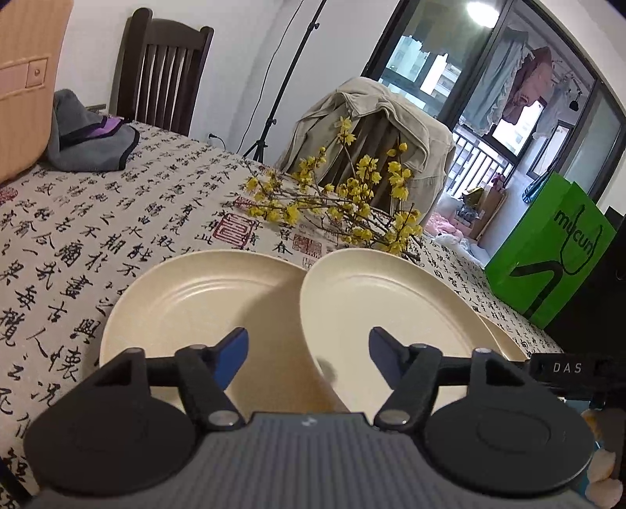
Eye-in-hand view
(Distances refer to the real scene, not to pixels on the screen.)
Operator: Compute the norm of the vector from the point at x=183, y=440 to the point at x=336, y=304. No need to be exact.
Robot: Going straight from the point at x=183, y=440 to the point at x=336, y=304 covers 17 cm.
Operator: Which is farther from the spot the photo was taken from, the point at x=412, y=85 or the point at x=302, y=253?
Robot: Of the point at x=412, y=85 and the point at x=302, y=253, the more distant from the viewpoint is the point at x=412, y=85.
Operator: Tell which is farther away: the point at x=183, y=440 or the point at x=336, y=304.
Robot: As for the point at x=183, y=440 and the point at x=336, y=304, the farther away is the point at x=336, y=304.
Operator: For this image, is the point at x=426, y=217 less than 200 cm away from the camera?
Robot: yes
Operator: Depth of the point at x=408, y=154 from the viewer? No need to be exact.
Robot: The photo places the point at x=408, y=154 at a depth of 103 cm.
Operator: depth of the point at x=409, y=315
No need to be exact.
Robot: By my estimate, the point at x=409, y=315 is 25 cm from the camera.
